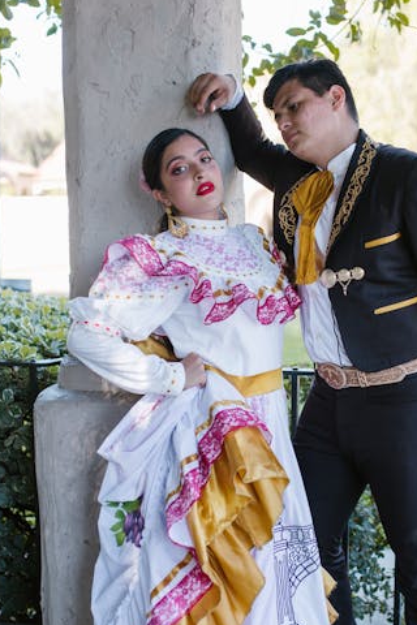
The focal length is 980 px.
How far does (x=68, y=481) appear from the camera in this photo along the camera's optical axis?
3.11m

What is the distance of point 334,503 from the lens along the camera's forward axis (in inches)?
115

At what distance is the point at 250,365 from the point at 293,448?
35 cm

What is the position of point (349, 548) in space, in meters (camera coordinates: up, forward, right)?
(-0.91, 3.73, 0.55)

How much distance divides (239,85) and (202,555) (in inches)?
57.1

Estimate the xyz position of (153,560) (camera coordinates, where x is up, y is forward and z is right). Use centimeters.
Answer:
(-67, 261, -15)

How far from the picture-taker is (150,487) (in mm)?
2665

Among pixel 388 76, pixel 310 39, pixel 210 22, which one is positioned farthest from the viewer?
pixel 388 76

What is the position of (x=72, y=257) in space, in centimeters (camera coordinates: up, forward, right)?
(18, 325, -45)

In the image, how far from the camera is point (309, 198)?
2.86 m

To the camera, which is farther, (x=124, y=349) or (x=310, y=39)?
(x=310, y=39)

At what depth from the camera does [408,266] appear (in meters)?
2.69

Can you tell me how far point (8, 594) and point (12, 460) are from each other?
519 millimetres

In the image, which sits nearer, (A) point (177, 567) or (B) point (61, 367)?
(A) point (177, 567)

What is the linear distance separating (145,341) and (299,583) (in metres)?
0.81

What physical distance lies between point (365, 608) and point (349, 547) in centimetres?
36

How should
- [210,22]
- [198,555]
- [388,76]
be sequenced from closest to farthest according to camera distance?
[198,555], [210,22], [388,76]

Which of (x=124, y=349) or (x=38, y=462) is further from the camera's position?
(x=38, y=462)

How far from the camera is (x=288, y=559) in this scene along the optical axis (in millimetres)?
2703

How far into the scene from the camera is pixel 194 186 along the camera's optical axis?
274cm

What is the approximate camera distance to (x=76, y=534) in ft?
10.3

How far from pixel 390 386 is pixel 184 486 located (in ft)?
2.11

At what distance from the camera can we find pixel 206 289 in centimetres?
265
